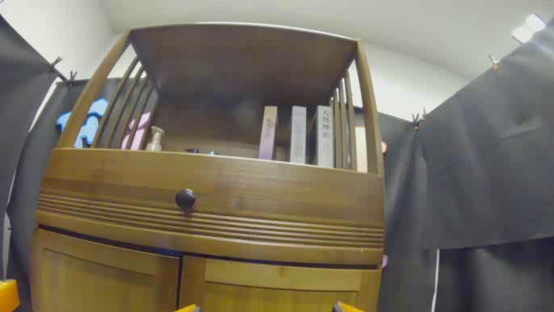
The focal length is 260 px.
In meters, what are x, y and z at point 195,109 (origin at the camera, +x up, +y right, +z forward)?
(0.183, -0.264, 0.815)

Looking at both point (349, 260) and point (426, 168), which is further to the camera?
point (426, 168)

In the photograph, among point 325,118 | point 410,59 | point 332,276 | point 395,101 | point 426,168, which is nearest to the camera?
point 332,276

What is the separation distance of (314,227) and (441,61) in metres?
2.041

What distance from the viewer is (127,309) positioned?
0.233 meters

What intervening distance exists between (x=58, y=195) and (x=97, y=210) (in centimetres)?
9.0

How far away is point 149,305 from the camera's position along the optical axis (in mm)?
240

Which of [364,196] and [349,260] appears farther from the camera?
[364,196]

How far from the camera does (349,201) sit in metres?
0.339

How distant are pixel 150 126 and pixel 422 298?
4.186 feet

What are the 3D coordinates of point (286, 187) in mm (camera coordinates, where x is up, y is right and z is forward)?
(-47, 12, 338)

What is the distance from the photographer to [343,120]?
24.89 inches

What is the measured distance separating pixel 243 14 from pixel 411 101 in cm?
123.9

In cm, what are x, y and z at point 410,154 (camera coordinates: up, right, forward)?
(3.7, 65.7, 116.9)

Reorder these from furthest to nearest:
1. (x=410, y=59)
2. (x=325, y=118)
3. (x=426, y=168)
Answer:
(x=410, y=59) → (x=426, y=168) → (x=325, y=118)

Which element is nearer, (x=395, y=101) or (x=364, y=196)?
(x=364, y=196)

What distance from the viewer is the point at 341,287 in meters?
0.281

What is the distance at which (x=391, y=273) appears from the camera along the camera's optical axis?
0.875 metres

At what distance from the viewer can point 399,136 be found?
1222 mm

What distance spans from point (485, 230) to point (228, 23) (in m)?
0.994

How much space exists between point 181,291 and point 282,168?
0.738 feet

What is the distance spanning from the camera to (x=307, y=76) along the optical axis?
719mm

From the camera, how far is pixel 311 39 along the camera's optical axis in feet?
1.979
